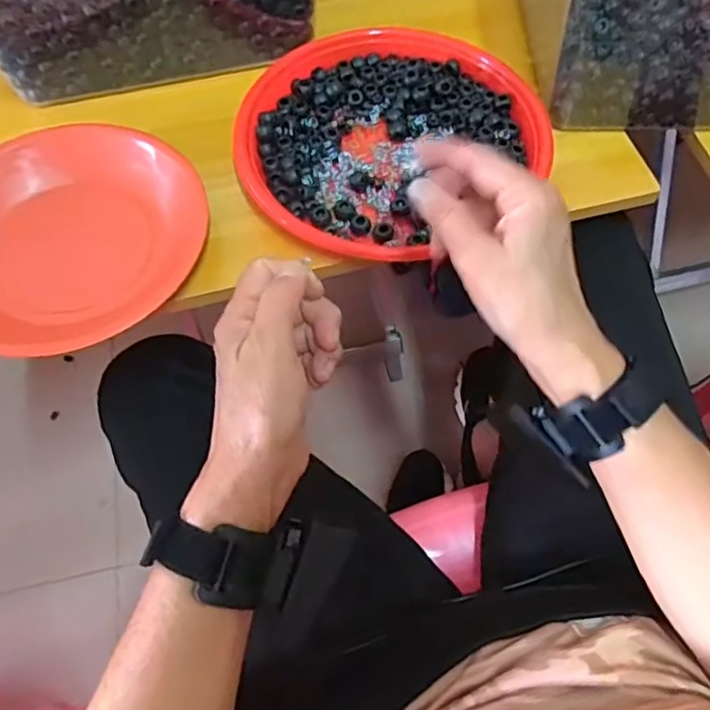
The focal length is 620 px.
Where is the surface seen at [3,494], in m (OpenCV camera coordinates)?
(-0.519, 0.206, 0.965)

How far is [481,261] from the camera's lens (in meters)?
0.317

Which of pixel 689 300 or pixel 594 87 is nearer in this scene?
pixel 594 87

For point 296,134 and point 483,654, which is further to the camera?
point 296,134

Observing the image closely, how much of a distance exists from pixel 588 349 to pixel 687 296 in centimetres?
99.0

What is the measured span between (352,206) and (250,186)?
0.248 feet

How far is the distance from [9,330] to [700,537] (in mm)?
422

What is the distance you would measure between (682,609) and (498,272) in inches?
7.92

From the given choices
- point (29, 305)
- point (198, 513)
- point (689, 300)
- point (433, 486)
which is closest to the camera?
point (198, 513)

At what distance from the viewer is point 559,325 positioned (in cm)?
31.4

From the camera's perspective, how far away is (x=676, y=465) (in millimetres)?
305

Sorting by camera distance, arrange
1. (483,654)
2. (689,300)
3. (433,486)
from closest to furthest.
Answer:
(483,654)
(433,486)
(689,300)

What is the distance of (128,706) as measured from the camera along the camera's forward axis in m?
0.277

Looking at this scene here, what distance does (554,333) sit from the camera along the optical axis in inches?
12.36

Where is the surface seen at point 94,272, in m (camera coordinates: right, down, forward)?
(-0.185, -0.059, 0.453)

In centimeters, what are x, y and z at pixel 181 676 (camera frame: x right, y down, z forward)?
(-7.6, 14.2, 28.6)

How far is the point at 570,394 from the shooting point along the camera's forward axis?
32.3cm

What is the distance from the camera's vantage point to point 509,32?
0.562 metres

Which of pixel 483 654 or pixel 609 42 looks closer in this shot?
pixel 483 654

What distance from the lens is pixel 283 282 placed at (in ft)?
1.093

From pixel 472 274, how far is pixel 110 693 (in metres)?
0.256

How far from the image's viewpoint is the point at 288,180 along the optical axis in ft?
1.530

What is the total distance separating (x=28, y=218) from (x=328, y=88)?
9.78 inches
